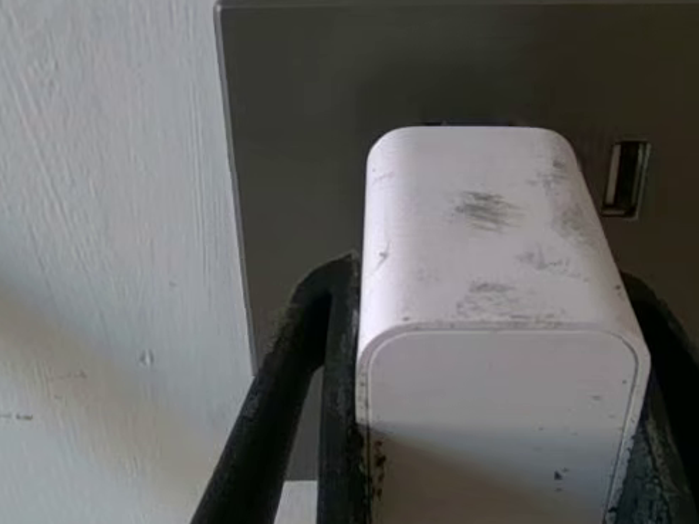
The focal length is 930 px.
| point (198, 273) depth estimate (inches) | 6.2 |
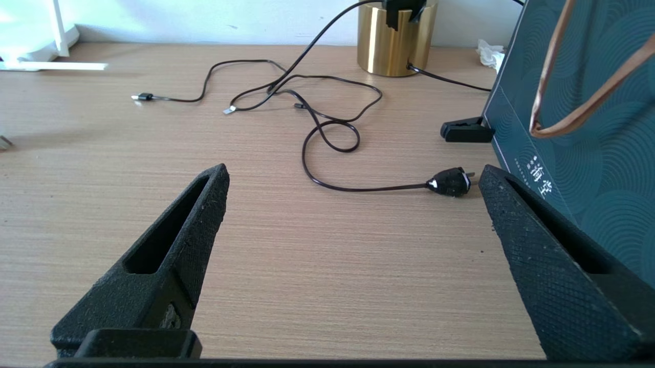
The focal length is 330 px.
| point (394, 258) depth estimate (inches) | 12.0 |
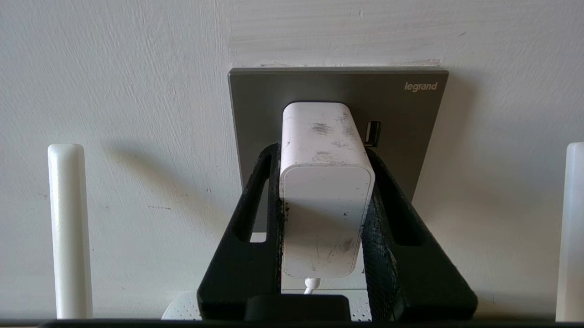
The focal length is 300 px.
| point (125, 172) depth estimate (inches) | 6.0 |
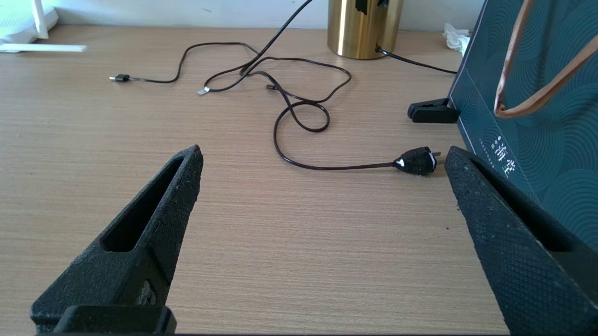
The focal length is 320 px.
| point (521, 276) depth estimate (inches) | 3.1 |
